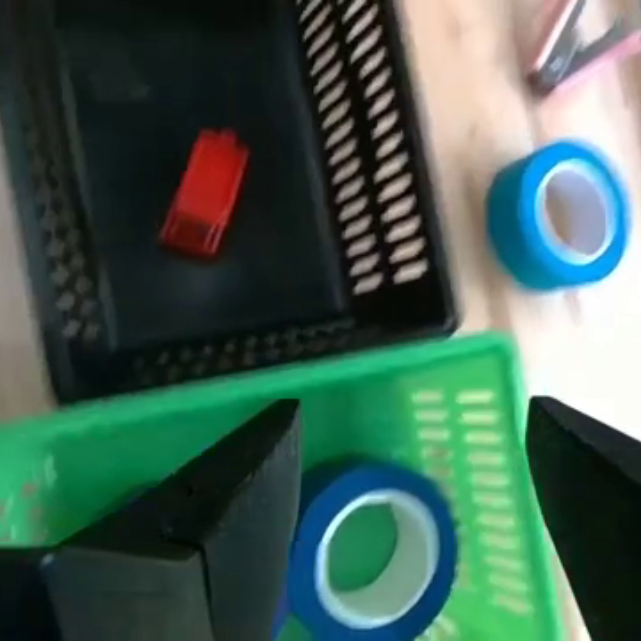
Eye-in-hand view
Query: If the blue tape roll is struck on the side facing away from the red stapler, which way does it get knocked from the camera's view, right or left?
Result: left
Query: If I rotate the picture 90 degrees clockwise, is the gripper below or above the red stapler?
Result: below
